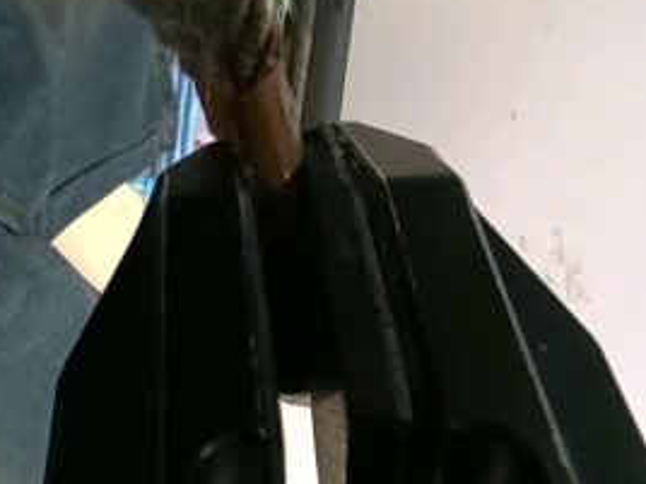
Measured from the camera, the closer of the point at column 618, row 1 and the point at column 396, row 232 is the point at column 396, row 232.
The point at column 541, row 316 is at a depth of 0.069 metres.
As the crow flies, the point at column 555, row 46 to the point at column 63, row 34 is 0.423 metres.
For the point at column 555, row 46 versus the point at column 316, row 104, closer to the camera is the point at column 316, row 104.
